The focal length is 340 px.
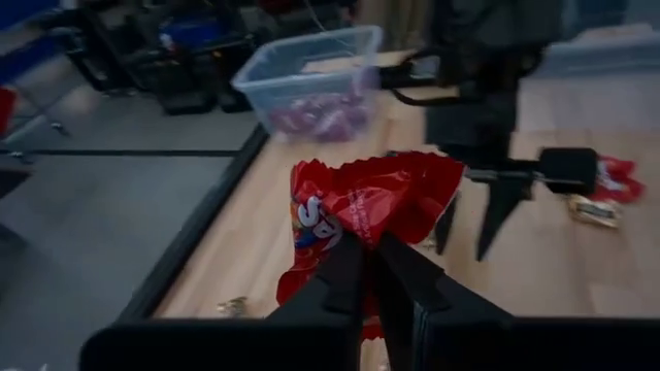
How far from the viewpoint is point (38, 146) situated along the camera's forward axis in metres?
3.363

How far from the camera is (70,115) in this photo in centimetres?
376.5

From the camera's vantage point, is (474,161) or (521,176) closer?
(521,176)

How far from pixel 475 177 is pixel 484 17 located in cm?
13.6

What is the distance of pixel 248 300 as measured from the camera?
44.5 cm

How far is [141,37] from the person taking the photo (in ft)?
10.702

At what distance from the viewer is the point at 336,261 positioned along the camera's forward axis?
8.2 centimetres

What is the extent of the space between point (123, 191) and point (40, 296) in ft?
2.656

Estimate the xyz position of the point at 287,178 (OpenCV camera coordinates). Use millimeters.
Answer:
(-82, -17, 606)

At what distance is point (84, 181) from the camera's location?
2.629m

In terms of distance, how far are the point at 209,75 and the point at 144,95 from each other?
4.714 feet

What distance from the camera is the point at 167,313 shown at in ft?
1.519

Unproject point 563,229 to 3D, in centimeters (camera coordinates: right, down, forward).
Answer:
(28.0, 5.0, 40.1)

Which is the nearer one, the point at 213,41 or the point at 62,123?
the point at 213,41

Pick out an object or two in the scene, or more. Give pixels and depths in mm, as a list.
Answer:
- background bin [308,83]: 556 mm

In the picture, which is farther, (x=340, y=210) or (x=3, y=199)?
(x=3, y=199)

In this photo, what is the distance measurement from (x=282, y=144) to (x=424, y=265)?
0.634m

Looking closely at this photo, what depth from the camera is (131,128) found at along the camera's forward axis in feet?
10.238
